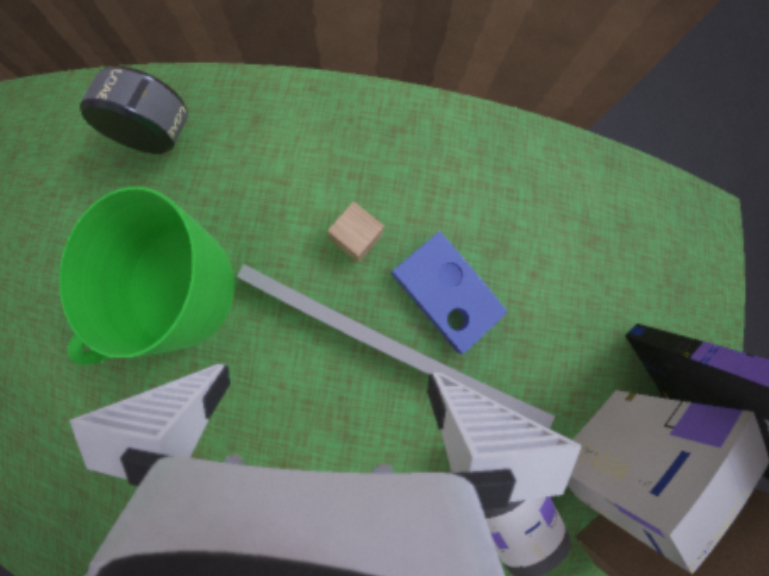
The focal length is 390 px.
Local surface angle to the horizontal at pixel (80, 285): 88°
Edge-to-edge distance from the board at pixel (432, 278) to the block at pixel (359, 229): 2.2 cm
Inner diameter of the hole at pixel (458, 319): 1.6 cm
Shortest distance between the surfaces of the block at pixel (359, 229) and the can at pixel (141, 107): 13.6 cm
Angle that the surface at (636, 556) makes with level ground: 90°
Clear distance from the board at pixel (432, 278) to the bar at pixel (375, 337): 1.2 cm
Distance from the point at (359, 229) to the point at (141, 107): 17.1 cm
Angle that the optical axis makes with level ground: 82°
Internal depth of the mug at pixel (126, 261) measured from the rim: 7.9 cm
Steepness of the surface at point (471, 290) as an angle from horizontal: 0°
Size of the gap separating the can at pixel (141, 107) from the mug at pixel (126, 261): 5.4 cm
